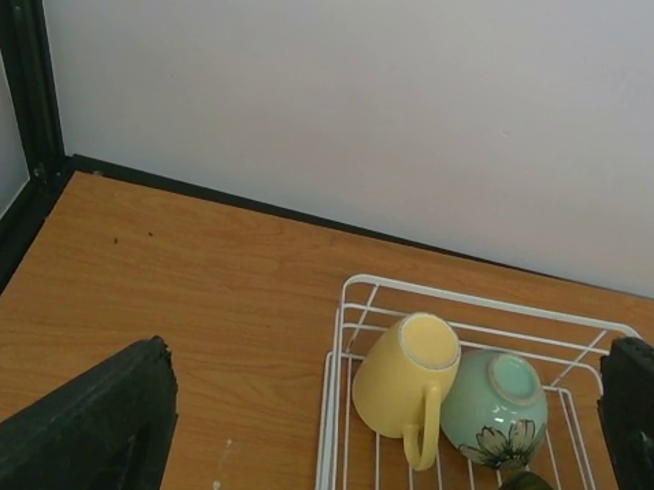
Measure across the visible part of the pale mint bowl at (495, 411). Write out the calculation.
Physical size ≈ 10.4 cm
Opposite edges: (476, 463), (519, 358)
Apparent size = √((519 - 476)² + (463 - 358)²) = 113 px
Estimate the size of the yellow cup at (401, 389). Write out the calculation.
Physical size ≈ 11.7 cm
Opposite edges: (390, 436), (420, 313)
Apparent size = √((420 - 390)² + (436 - 313)²) = 127 px
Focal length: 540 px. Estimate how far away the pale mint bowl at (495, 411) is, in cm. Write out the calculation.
Depth = focal length × physical size / apparent size = 540 × 10.4 / 113 = 49.7 cm
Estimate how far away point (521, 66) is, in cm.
49.7
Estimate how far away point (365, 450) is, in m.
0.484
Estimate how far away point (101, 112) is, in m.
0.572
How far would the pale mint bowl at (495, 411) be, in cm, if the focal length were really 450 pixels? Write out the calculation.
Depth = focal length × physical size / apparent size = 450 × 10.4 / 113 = 41.4 cm
